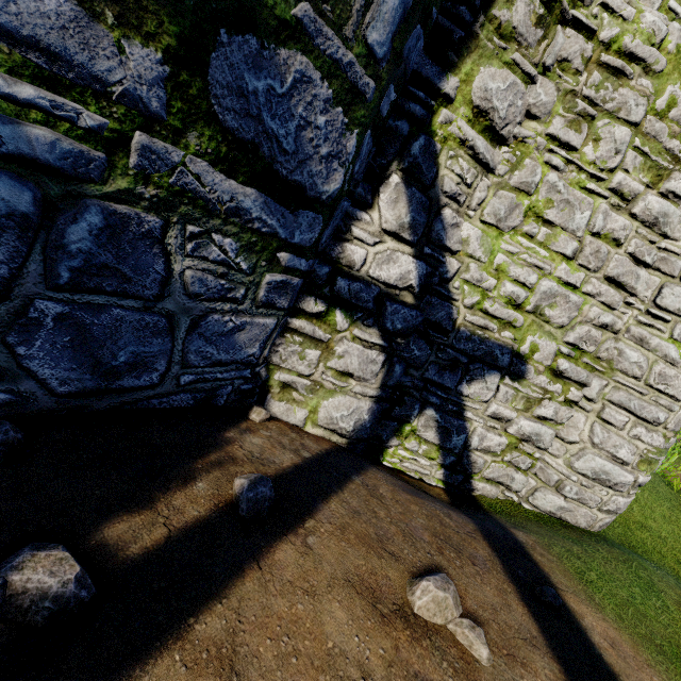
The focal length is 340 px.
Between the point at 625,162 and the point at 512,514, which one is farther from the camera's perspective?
the point at 512,514

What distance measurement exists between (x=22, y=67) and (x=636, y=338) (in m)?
5.85

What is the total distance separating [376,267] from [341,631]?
303cm

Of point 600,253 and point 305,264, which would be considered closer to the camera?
point 305,264

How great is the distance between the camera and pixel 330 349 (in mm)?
3857

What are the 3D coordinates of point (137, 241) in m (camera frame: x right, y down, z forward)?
(-1.23, -0.60, 2.07)

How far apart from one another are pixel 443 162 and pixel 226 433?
346cm

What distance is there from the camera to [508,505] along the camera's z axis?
15.6ft

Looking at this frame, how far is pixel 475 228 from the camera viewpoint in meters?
3.90

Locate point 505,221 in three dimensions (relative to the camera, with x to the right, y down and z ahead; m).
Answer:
(1.90, -1.36, 3.90)

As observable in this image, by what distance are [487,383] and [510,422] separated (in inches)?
28.9

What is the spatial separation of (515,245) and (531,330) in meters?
1.07

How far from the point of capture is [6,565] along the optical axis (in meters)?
1.38

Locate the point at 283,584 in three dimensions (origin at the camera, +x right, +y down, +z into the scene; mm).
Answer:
(-316, 1357, 1893)

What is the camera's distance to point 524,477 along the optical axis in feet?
15.6

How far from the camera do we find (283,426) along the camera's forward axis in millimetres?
3725

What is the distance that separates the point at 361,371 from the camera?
392cm

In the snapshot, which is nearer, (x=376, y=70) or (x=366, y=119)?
(x=376, y=70)

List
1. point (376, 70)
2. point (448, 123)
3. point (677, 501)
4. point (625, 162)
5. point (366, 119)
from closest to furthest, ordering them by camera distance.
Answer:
point (376, 70), point (366, 119), point (448, 123), point (625, 162), point (677, 501)

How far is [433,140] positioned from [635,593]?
4908mm

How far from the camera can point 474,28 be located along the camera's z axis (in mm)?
3281

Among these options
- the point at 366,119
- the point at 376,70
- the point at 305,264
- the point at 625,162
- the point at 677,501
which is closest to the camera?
the point at 376,70

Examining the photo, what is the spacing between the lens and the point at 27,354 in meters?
1.99
